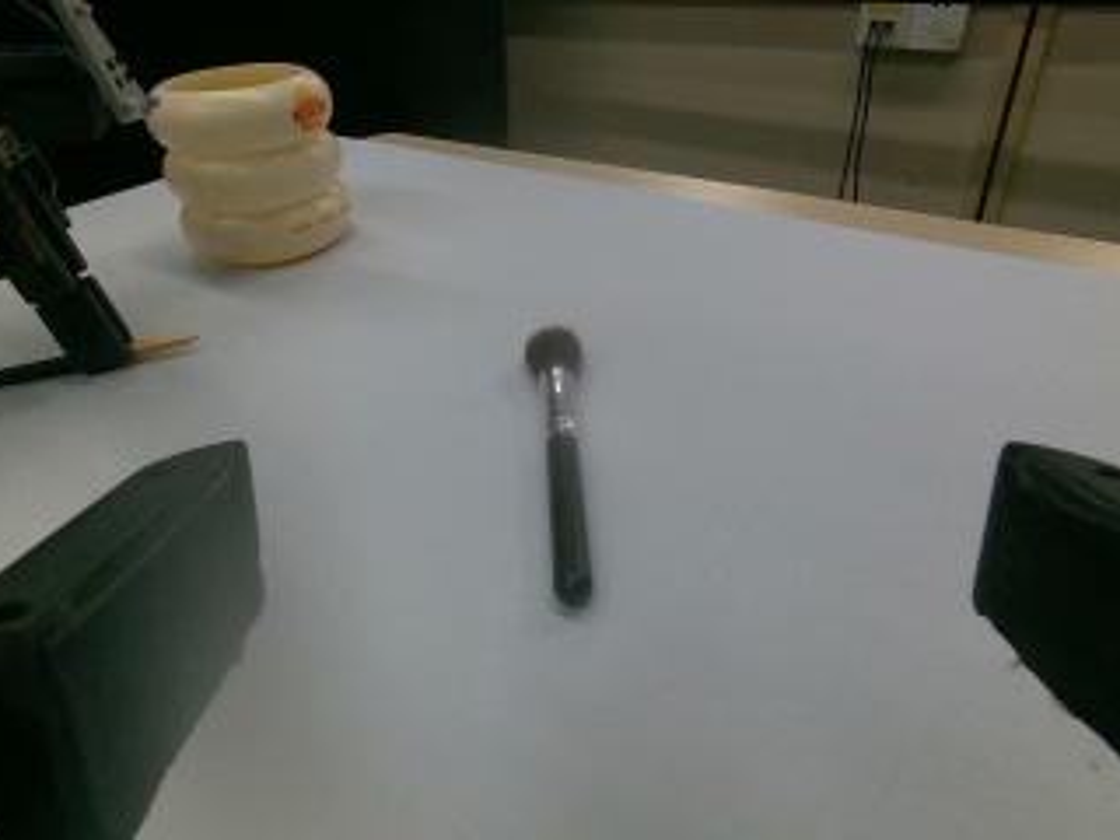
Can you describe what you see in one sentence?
A makeup brush with a dark handle lies on a pale tabletop between my gripper's two dark fingers, with a cream ringed container and part of some dark equipment further back on the left.

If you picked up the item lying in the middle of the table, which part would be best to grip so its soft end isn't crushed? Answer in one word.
Handle

The cream ribbed holder at (x=253, y=166) vs the black makeup brush at (x=561, y=474), which is nearer the lens? Format: JSON
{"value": "black makeup brush"}

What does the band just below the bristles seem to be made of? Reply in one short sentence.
It seems to be made of shiny, silver-coloured metal.

